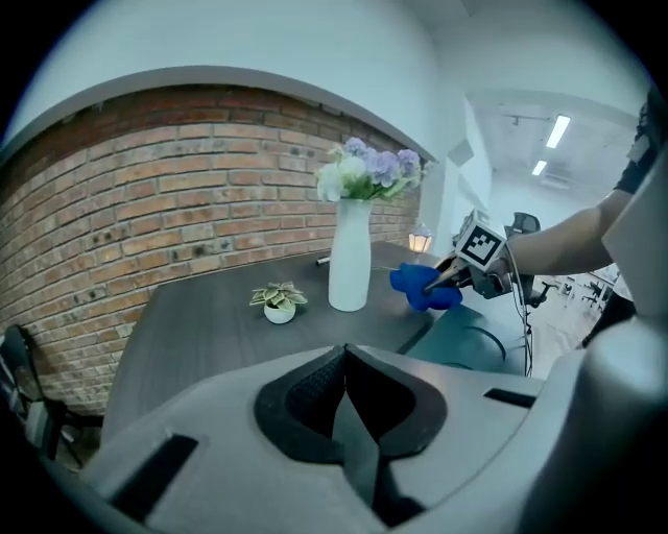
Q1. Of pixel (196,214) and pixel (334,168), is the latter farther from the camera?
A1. No.

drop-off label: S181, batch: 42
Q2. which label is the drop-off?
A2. S181

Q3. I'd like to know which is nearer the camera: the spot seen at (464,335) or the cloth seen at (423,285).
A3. In the comparison between the spot seen at (464,335) and the cloth seen at (423,285), the closer to the camera is the spot seen at (464,335).

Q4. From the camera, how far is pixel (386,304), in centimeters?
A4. Pixel (386,304) is at a depth of 37.6 centimeters.

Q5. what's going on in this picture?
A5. A wrist-camera view of a dark table with a vase of flowers, a small potted plant and a lit lantern, while a person's arm at the right is by a device holding something blue.

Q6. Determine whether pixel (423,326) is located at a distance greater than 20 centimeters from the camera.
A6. Yes.

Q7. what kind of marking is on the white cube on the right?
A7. a black-and-white square fiducial marker

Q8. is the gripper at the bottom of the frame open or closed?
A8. The gripper looks closed, with its finger tips together.

